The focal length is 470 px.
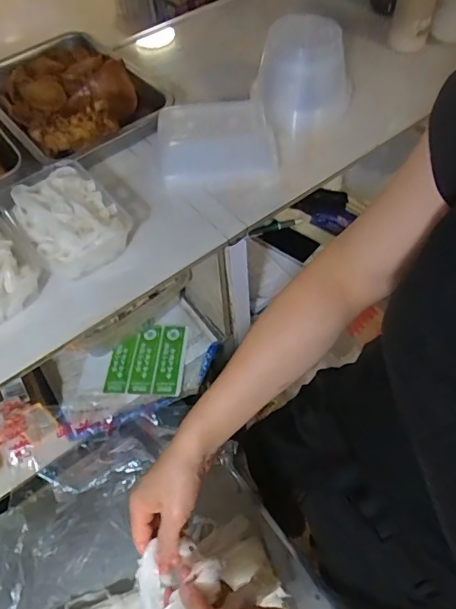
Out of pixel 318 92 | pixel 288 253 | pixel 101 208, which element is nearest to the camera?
pixel 101 208

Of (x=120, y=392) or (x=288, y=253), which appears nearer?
(x=120, y=392)

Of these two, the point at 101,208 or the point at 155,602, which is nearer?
the point at 155,602

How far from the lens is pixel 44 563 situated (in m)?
0.603

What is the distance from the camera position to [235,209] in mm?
587

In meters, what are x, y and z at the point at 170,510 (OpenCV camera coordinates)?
(-0.051, 0.185, 0.424)

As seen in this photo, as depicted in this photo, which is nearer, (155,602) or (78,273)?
(155,602)

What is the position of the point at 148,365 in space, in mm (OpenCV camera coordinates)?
(-120, 93, 718)

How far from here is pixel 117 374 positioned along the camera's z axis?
0.714 meters

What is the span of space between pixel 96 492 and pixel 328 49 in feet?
2.147

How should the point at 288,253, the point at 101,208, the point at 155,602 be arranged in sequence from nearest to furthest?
the point at 155,602 < the point at 101,208 < the point at 288,253

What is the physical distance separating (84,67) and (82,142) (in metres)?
0.163

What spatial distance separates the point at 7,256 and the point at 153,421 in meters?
0.275

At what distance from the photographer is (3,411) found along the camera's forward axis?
0.591m

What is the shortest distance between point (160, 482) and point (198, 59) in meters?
0.720

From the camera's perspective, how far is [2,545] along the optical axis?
1.982 ft

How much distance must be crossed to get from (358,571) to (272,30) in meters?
0.634

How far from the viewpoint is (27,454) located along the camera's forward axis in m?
0.652

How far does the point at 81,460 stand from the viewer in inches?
25.83

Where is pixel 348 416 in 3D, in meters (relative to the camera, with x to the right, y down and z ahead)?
(0.115, 0.107, 0.451)

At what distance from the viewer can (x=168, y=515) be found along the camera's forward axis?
0.426 metres

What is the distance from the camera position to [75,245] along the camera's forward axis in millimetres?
518

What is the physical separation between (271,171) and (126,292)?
0.250 m
